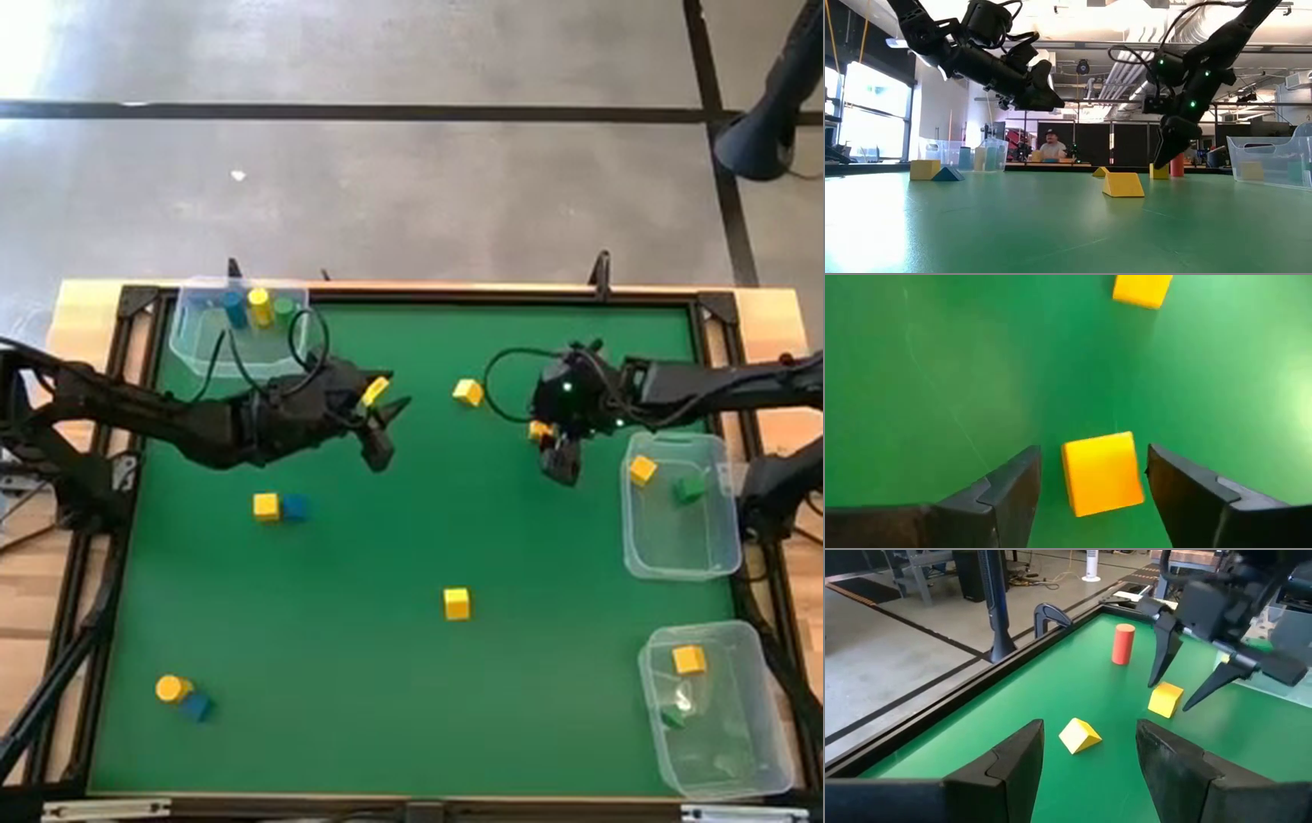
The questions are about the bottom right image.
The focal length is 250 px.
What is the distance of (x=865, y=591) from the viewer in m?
3.312

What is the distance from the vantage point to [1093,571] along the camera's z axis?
361.2 centimetres

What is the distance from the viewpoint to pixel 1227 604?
200 millimetres

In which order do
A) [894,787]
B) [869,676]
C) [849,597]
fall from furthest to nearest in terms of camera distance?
[849,597], [869,676], [894,787]

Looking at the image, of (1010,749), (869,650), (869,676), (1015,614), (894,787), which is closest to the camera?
(894,787)

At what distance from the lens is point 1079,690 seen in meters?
0.354

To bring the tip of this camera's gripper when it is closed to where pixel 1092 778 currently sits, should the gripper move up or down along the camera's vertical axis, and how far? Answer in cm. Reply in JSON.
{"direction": "down", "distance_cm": 7.0}

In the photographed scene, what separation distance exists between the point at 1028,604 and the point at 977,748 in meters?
2.914

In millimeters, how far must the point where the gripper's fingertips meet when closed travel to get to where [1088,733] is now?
156

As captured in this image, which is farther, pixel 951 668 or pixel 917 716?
pixel 951 668

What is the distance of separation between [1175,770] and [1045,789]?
185mm

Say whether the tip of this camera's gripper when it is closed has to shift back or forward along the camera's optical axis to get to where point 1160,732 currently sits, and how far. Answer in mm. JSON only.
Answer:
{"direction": "back", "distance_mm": 19}

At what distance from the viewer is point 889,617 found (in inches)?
106.76

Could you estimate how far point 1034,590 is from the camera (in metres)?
3.399

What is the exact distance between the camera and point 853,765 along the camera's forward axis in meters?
0.238

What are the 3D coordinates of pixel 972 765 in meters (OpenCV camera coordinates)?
(-0.026, 0.020, 0.064)

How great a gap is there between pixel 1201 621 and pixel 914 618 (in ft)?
10.373

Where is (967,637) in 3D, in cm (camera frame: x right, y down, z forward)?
(-97.8, -48.8, 234.6)

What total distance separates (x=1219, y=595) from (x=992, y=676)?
11.37 inches

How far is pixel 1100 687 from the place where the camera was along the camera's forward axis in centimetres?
36.1

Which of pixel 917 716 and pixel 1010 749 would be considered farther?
pixel 917 716

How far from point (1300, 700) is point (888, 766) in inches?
20.02

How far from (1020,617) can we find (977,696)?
98.59 inches

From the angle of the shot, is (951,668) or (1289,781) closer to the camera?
(1289,781)

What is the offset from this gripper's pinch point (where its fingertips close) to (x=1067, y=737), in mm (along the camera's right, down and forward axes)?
(-13, 36, 168)

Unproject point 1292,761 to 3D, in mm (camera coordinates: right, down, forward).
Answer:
(238, 78, 261)

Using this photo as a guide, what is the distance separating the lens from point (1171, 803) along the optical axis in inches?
3.04
